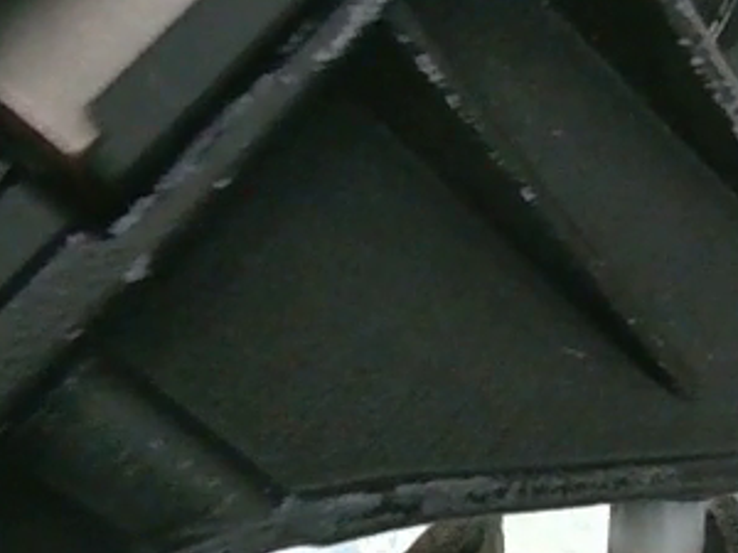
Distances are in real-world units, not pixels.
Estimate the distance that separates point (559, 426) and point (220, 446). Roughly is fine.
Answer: 0.03 m or so.
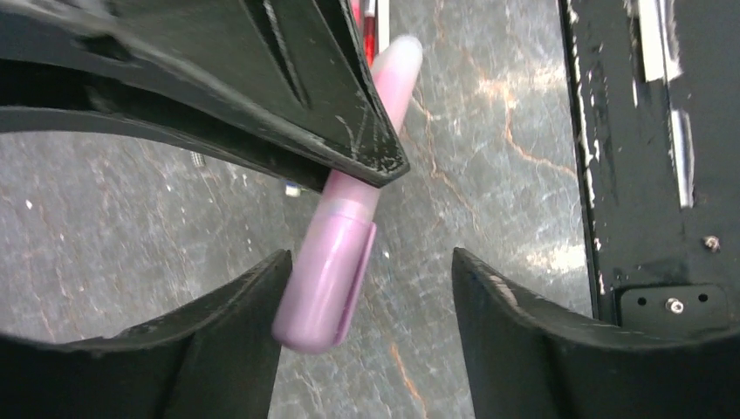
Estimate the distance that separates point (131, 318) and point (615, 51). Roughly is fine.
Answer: 0.51 m or so.
